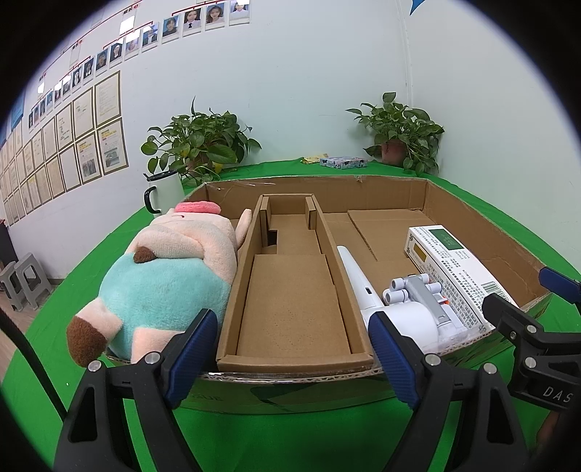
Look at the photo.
The surface at (287,136) has a depth from the camera of 95 centimetres.
The surface at (280,325) has a depth from the camera of 13 centimetres.
The surface at (153,385) has a depth from the camera of 5 centimetres.
The surface at (188,187) has a depth from the camera of 72 centimetres.
